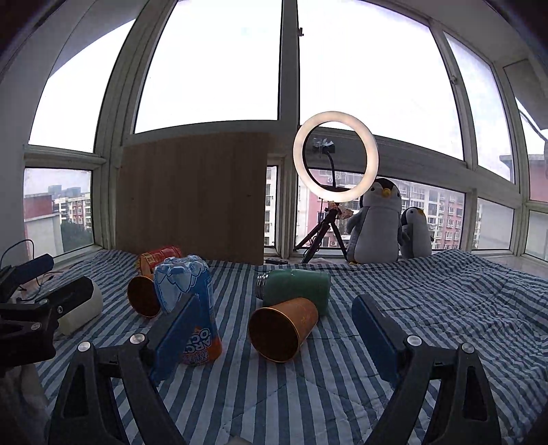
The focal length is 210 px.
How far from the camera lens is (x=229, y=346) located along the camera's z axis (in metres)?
0.249

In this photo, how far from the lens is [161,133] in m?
0.622

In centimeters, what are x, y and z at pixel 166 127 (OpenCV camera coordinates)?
(-39.3, -39.8, 62.0)

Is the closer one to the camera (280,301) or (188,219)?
(280,301)

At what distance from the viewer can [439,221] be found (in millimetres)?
744

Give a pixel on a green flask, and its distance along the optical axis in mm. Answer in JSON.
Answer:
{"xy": [295, 285], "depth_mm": 330}

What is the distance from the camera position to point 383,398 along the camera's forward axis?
150 millimetres

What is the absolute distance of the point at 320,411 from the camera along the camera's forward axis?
0.147 m

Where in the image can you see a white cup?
(83, 310)

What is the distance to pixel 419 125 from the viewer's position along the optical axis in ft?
2.134

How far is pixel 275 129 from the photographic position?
623 millimetres

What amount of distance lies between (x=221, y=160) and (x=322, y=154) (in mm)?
308

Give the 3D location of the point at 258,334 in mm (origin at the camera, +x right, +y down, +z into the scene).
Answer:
(-22, 127, 255)

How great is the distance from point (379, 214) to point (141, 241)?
790 mm

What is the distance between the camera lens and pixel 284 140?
626mm

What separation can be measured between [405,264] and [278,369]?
1.762ft

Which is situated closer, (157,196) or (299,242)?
(157,196)

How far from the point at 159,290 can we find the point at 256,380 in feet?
0.466

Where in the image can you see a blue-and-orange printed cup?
[203,308]

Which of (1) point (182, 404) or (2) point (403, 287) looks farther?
(2) point (403, 287)
